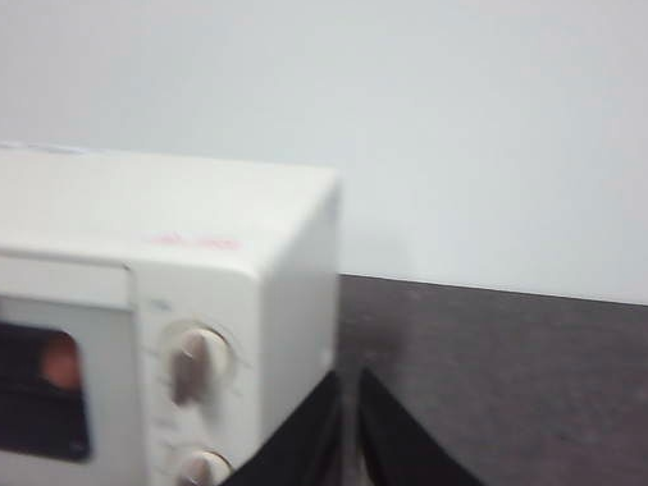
Q1. How far does the spot at (256, 386) lie from the point of view of this shot?
A1. 28.4 centimetres

Q2. Who's farther from the camera here, the spot at (434, 394) or the spot at (547, 177)?
A2. the spot at (547, 177)

Q3. What is the distance between the camera and the spot at (575, 342)?
A3. 60.3 centimetres

Q4. In terms of distance to the camera, which is greater: the spot at (46, 333) or the spot at (16, 37)?
A4. the spot at (16, 37)

